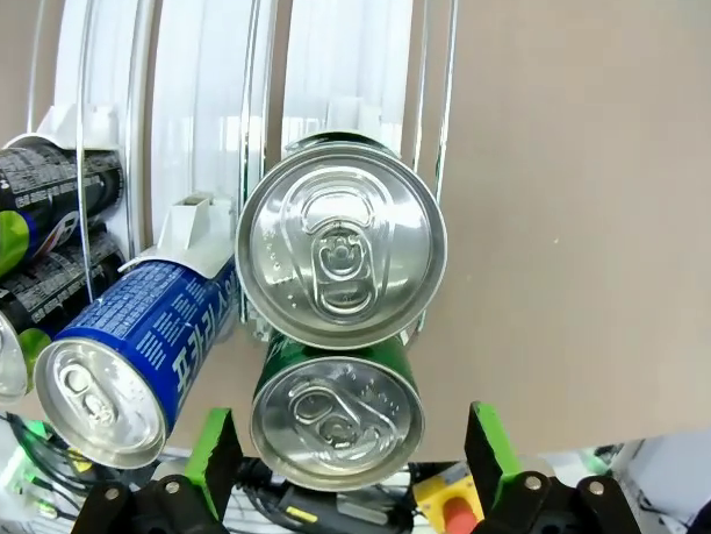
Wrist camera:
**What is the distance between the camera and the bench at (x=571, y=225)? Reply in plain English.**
The bench at (x=571, y=225) has a depth from the camera of 25.0 centimeters.

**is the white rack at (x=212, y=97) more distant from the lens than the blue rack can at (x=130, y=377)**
Yes

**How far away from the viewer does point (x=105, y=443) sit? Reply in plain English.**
From the viewpoint of this photo, point (x=105, y=443) is 11.6 centimeters away.

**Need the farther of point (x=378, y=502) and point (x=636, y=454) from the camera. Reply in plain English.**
Checking point (x=378, y=502) against point (x=636, y=454), the farther from the camera turns out to be point (x=636, y=454).

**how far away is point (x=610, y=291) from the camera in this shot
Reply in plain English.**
Relative to the camera, point (x=610, y=291) sits at a depth of 26.7 centimeters.

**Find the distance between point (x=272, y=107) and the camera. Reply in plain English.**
From the lens, point (x=272, y=107) is about 21.5 centimeters away.

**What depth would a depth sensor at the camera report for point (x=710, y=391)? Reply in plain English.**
Point (x=710, y=391) sits 31.3 centimeters from the camera.

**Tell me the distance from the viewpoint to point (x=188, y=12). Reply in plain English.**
Looking through the camera, point (x=188, y=12) is about 19.4 centimeters away.

